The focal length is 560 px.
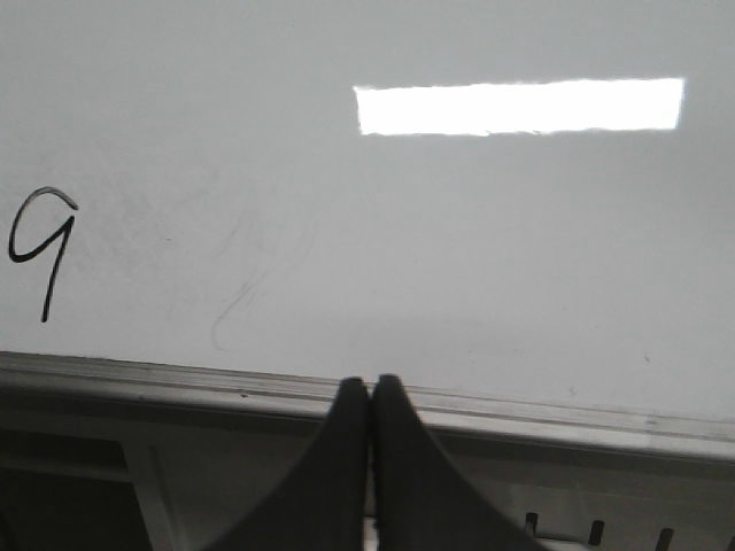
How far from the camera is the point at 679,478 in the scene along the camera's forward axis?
0.856 ft

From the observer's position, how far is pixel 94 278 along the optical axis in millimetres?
317

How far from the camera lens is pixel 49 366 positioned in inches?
12.08

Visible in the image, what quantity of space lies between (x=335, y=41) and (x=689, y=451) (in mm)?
273

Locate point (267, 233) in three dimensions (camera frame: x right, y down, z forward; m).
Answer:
(-0.057, -0.016, 0.306)

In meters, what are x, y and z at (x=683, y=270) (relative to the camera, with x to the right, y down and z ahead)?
(0.146, 0.003, 0.266)

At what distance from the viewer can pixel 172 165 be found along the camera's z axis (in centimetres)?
32.5

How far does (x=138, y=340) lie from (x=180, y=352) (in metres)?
0.03

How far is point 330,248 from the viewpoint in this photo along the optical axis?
0.978 ft

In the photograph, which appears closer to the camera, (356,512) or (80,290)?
(356,512)

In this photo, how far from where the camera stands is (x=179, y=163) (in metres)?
0.33

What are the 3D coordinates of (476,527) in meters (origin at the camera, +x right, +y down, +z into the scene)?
(0.012, 0.031, 0.066)

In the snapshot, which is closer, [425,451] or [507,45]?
[425,451]

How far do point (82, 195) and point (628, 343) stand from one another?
306 millimetres

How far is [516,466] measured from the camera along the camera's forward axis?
11.21 inches

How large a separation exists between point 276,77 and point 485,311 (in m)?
0.18

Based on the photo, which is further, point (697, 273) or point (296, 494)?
point (697, 273)

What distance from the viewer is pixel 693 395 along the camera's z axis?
0.25 m

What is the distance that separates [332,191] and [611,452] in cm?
18.6

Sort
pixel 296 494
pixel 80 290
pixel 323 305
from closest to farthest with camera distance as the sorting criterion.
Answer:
pixel 296 494
pixel 323 305
pixel 80 290

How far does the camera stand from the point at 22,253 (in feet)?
1.08

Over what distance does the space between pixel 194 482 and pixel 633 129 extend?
34.4 centimetres

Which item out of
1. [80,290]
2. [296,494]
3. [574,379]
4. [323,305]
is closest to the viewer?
[296,494]
